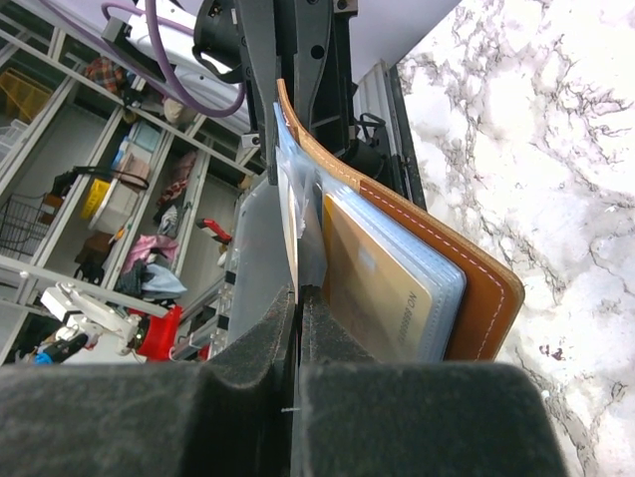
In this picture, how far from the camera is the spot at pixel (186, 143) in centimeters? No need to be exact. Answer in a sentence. It's 291 centimetres away.
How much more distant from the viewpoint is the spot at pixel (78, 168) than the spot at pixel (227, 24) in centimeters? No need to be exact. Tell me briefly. Around 186 centimetres, I think.
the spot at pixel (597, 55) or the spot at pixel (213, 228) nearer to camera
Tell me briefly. The spot at pixel (597, 55), it seems.
